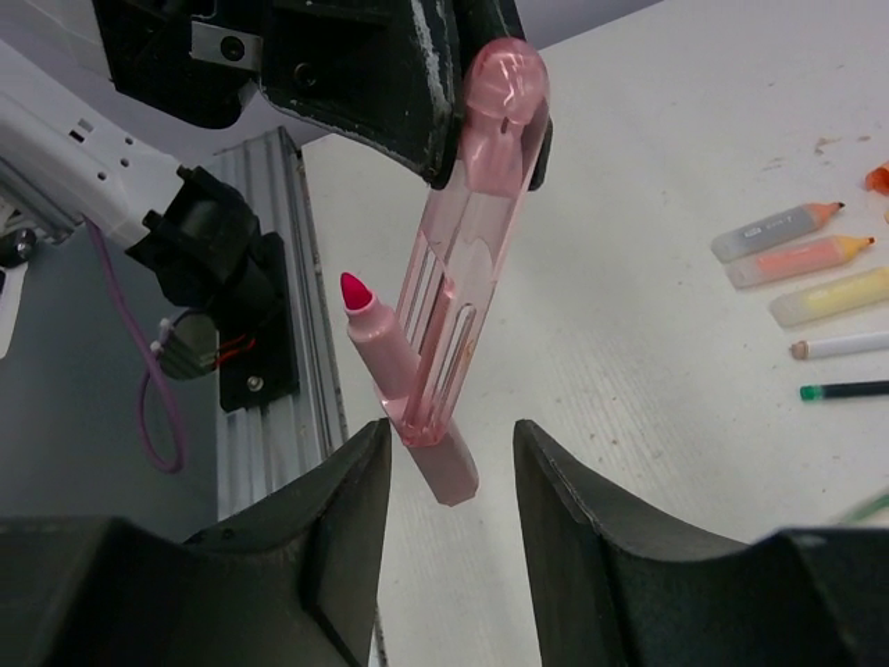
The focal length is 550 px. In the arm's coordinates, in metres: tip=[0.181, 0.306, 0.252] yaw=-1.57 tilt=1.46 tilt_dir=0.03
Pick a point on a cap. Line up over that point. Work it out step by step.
Cap: at (472, 236)
Spot straight below the gripper: (450, 407)
Gap right in the image ≈ 0.019 m
Gap up in the image ≈ 0.008 m
Image right, in the arm's axes = (cos(yaw), sin(yaw)) = (cos(-1.57), sin(-1.57)) = (0.001, -1.000)
Image up, in the arm's axes = (-sin(yaw), cos(yaw)) = (1.000, 0.001)
Move = gap right * image right + gap up * image up = 0.019 * (0.001, -1.000) + 0.008 * (1.000, 0.001) = (0.008, -0.019) m
New position = tip + move = (0.181, 0.306) + (0.008, -0.019) = (0.189, 0.287) m
Length of the move = sqrt(0.008^2 + (-0.019)^2) = 0.021 m
Lined up before moving (within 0.02 m)? 0.021 >= 0.02, so no
